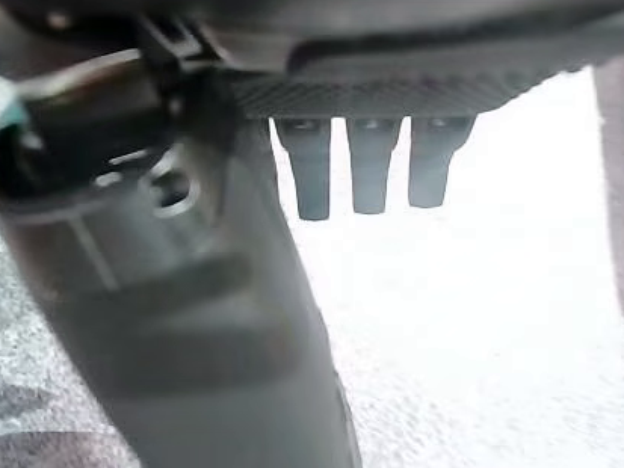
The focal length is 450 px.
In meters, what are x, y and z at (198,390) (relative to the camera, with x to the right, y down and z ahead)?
(-0.018, 0.025, 0.072)

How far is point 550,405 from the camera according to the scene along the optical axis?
495 mm

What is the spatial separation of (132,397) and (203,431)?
0.54 inches

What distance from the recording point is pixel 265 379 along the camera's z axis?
74 mm

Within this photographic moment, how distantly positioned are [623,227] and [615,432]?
0.27 metres

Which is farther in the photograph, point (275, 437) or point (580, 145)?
point (580, 145)

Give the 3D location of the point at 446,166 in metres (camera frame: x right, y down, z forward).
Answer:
(0.034, -0.017, 0.113)

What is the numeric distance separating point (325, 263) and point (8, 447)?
33.8cm

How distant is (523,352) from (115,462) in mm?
437

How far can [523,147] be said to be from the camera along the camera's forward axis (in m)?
0.62

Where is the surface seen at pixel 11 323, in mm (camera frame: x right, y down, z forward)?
(-289, 87, 451)

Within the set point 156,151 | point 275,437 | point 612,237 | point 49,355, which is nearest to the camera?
point 156,151

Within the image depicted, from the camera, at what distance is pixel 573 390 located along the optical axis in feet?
1.66

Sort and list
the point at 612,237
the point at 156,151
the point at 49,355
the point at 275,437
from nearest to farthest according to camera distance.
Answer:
the point at 156,151 → the point at 275,437 → the point at 49,355 → the point at 612,237

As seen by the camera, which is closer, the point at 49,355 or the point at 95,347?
the point at 95,347

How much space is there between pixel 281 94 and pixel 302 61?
1.1 centimetres

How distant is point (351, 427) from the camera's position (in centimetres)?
10.4

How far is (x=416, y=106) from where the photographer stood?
7.1 centimetres

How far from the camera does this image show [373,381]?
0.47 meters

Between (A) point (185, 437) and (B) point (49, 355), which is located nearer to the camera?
(A) point (185, 437)

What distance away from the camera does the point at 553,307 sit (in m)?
0.54

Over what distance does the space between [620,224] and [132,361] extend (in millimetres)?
699

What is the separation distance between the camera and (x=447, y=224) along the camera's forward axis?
0.55 metres
